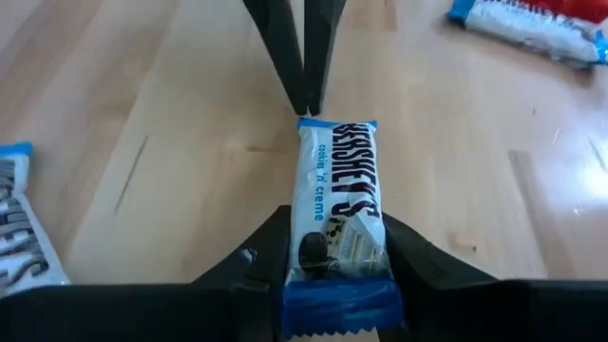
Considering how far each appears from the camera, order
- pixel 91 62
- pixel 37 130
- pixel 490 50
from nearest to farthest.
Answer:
1. pixel 37 130
2. pixel 91 62
3. pixel 490 50

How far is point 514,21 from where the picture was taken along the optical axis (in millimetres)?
177

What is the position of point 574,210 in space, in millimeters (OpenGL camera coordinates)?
(116, -18, -131)

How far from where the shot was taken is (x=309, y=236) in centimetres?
8.3

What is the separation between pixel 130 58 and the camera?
0.527ft

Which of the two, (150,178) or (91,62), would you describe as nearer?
(150,178)

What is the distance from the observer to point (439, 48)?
18.0 cm

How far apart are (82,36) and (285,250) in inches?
6.76

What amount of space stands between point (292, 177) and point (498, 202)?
8.8 cm

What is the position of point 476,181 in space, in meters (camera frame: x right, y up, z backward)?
(0.076, -0.006, -0.135)

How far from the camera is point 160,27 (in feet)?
0.57

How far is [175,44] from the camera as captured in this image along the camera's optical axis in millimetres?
168

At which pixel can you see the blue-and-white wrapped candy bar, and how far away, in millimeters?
(339, 203), 90 millimeters

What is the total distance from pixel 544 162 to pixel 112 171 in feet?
0.63

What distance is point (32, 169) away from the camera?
0.12 metres

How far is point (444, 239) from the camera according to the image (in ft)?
0.40

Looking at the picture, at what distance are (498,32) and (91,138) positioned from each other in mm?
223

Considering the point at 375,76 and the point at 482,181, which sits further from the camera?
the point at 375,76
